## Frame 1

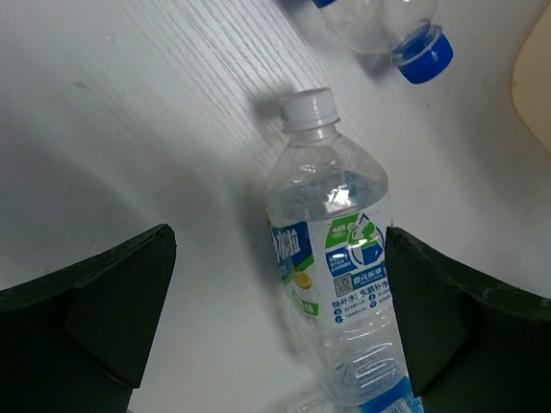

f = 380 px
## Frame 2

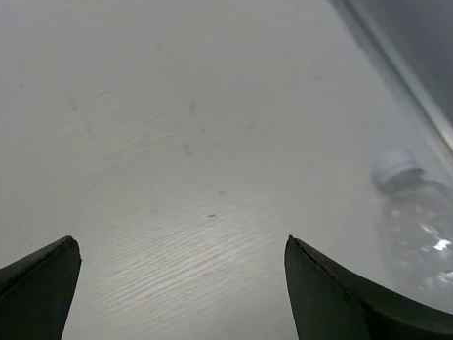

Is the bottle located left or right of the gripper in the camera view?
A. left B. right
B. right
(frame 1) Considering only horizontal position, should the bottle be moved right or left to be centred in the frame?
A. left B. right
A. left
